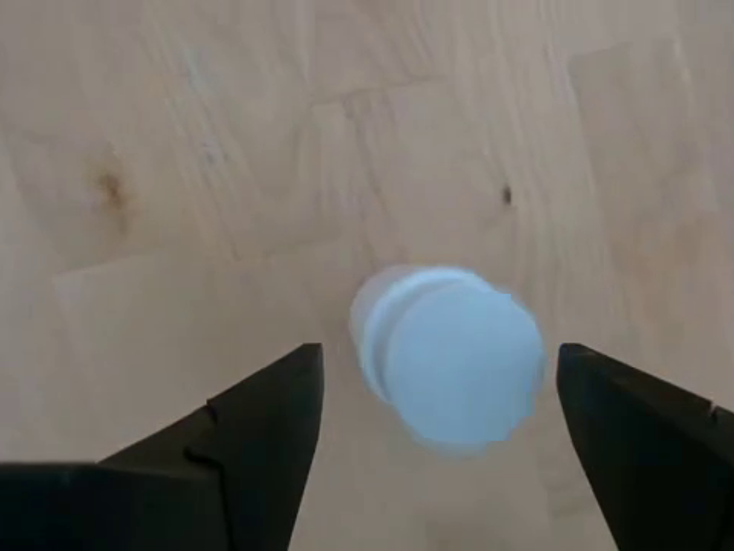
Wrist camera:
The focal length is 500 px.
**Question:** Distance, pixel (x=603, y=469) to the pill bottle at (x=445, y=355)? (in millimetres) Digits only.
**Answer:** 34

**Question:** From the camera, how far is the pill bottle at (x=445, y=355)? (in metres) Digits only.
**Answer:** 0.098

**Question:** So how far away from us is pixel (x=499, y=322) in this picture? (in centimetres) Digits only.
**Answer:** 9.9

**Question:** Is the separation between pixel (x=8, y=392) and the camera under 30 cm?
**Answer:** Yes

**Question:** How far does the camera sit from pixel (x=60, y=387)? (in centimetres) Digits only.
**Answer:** 15.8

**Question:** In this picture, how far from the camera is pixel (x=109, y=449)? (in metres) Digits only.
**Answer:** 0.161

